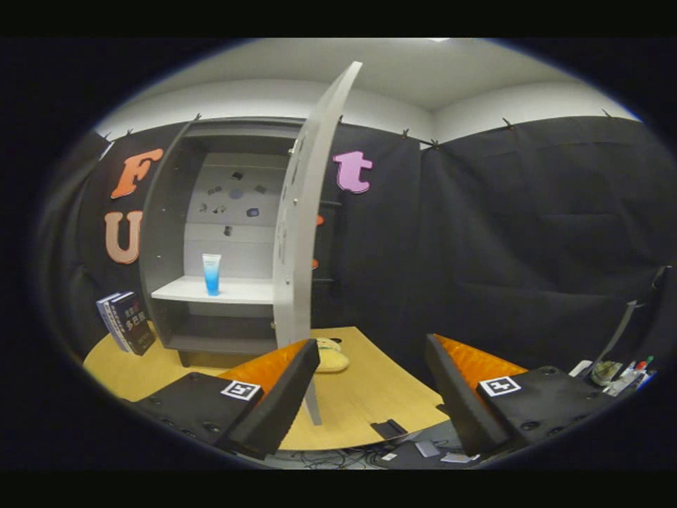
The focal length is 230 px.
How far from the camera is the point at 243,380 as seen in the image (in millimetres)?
89

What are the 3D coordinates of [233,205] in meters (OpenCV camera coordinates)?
(-0.402, -0.210, 0.800)

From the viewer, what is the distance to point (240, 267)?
82.0 centimetres

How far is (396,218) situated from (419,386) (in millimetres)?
840

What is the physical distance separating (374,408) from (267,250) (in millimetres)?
708

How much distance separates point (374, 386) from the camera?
0.588 metres

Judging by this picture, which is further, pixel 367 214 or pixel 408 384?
pixel 367 214

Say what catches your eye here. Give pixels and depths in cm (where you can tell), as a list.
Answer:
- cabinet (162,233)
- door (306,212)
- tube (212,274): 54.5 cm
- shelf (246,291): 66.6 cm

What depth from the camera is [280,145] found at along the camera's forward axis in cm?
70.3

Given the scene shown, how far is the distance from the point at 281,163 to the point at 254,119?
0.901ft

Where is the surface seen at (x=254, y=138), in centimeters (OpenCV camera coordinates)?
(-28.3, -42.4, 62.6)

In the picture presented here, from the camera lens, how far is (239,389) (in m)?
0.073

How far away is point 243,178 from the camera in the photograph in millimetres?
804

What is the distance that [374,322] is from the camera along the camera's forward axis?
112.4cm

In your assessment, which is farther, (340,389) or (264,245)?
(264,245)

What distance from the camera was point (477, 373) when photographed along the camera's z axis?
0.262ft

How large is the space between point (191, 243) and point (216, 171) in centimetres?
32.2

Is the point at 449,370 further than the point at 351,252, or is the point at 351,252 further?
the point at 351,252
